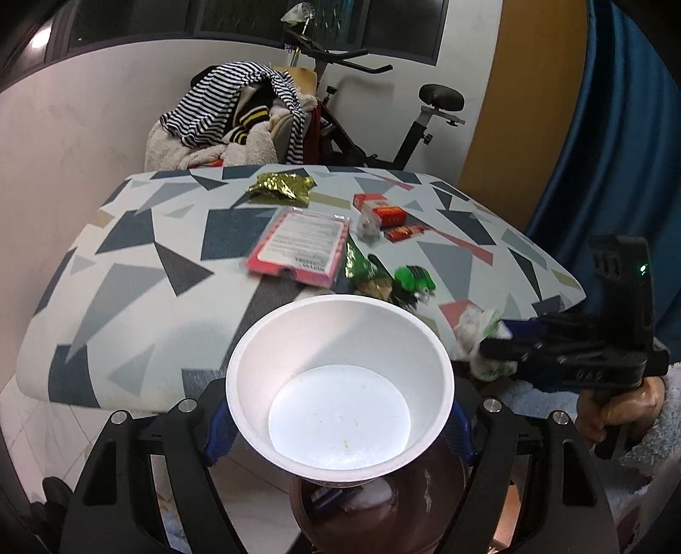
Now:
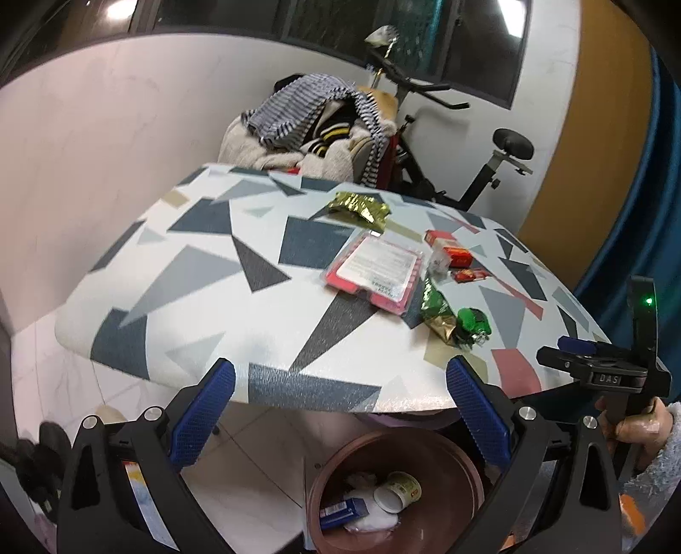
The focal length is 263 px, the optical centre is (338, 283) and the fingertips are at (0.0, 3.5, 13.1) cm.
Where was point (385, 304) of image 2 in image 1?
[311, 279]
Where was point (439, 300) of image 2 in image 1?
[366, 264]
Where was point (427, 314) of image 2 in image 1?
[357, 281]
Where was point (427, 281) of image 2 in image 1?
[349, 247]
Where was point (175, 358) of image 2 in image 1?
[117, 380]
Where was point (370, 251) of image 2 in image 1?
[293, 228]
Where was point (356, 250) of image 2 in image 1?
[278, 229]
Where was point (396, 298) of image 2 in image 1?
[323, 270]
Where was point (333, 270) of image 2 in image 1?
[254, 255]
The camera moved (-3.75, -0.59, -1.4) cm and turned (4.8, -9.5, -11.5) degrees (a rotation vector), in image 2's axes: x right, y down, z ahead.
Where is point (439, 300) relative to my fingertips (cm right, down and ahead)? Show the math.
In image 1: (366, 264)
Lens distortion: too large to triangulate
Depth by eye ≈ 26.0 cm
Right of the camera ≈ 10.6 cm
Down from the camera ≈ 1.8 cm
From the fingertips = (right, down, depth) − fingertips = (10.6, 1.8, 26.0) − (0.0, 3.5, 13.1) = (10.6, -1.7, 12.9) cm
Would the fingertips close on that exact spot? no
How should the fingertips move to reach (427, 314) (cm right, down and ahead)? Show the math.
In image 1: (357, 281)
Lens distortion: too large to triangulate
Depth by eye ≈ 27.7 cm
Right of the camera ≈ 9.8 cm
Down from the camera ≈ 3.4 cm
From the fingertips = (right, down, depth) − fingertips = (9.8, 3.4, 27.7) − (0.0, 3.5, 13.1) = (9.8, -0.1, 14.6) cm
Would the fingertips close on that exact spot? no
